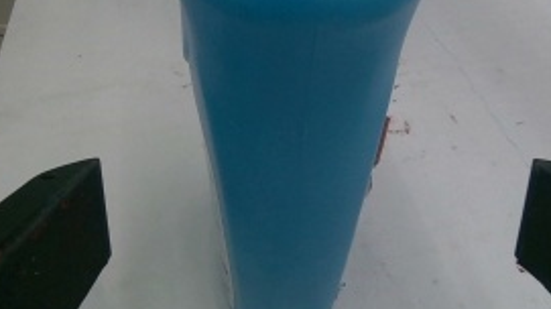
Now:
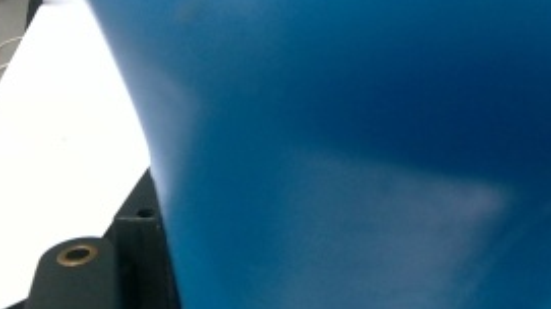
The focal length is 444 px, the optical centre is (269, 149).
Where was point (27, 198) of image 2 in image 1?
[57, 103]
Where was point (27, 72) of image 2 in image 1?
out of view
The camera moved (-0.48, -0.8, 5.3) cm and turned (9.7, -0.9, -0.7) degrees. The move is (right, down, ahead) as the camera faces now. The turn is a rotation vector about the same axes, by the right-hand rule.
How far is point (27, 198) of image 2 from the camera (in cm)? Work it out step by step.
Same point in image 1: (57, 103)
Lens distortion: small
Without the rotation = (57, 103) rotated by (-9.7, 0.9, 0.7) degrees = (66, 176)
Parallax in x = 66 - 27 = 39 px
Pixels from centre = 66 - 269 = -203 px
Depth = (focal length × move right - pixels from centre × move ahead) / parallax = (444 × (-0.48) - (-203) × 5.3) / 39 = (-213.12 - (-1075.9)) / 39 = 862.78 / 39 = 22.1 cm
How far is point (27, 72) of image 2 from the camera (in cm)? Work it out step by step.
Same point in image 1: out of view, so can't triangulate
Depth ≈ 30.9 cm
